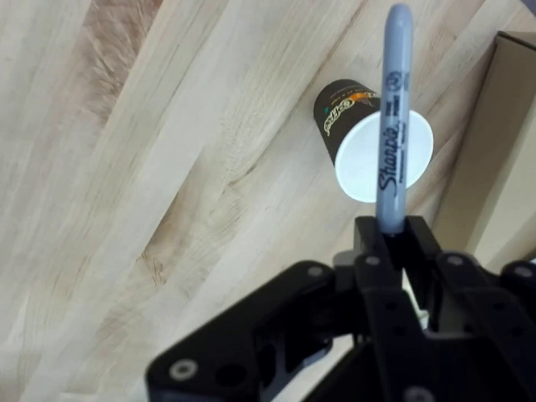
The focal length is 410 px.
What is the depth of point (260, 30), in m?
0.36
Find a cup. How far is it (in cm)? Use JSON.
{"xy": [345, 112], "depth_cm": 34.5}
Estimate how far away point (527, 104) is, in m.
0.40
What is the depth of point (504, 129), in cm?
42.7
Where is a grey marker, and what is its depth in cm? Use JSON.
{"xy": [397, 28], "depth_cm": 14.7}
